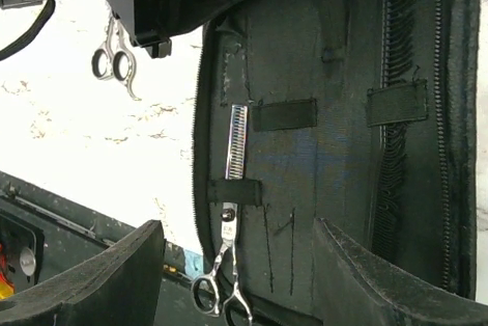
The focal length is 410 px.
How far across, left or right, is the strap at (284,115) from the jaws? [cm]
2.5 cm right
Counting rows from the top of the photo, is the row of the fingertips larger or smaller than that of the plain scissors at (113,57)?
larger
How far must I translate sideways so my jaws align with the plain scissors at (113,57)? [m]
0.109 m left
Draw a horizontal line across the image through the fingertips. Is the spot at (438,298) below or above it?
below
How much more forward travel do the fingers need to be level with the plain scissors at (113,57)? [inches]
8.3 in
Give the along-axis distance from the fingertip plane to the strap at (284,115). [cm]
10.4 cm
